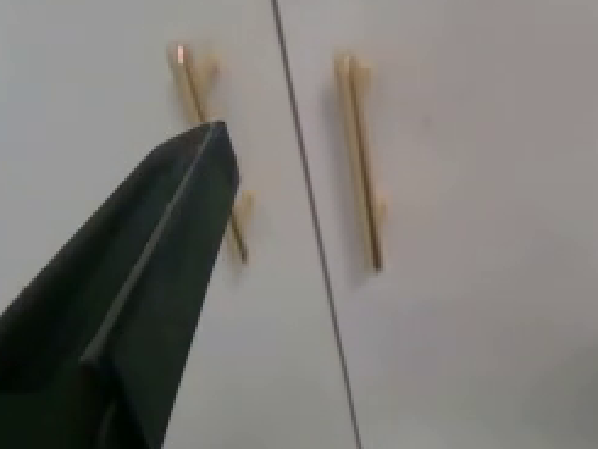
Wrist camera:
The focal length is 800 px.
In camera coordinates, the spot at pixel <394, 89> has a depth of thirty-eight centimetres.
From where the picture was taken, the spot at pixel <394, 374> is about fifty-eight centimetres away.
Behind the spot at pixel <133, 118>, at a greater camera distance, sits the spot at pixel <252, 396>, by twenty-one centimetres.
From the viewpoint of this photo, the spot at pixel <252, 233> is forty-nine centimetres away.
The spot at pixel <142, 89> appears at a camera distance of forty-two centimetres.
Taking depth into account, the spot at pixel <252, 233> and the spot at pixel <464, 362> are eighteen centimetres apart.
